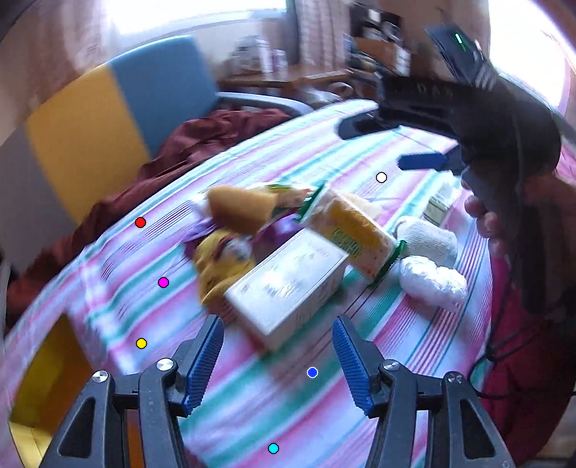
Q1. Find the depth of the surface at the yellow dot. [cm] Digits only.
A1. 19.2

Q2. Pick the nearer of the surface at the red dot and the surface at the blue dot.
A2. surface at the blue dot

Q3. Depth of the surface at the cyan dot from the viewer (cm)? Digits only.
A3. 12.6

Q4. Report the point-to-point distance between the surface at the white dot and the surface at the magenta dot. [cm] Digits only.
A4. 35.3

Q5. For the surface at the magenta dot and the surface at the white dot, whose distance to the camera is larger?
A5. surface at the white dot

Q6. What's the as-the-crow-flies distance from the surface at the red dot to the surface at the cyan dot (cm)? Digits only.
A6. 35.4

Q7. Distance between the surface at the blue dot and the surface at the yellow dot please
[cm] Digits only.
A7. 17.9

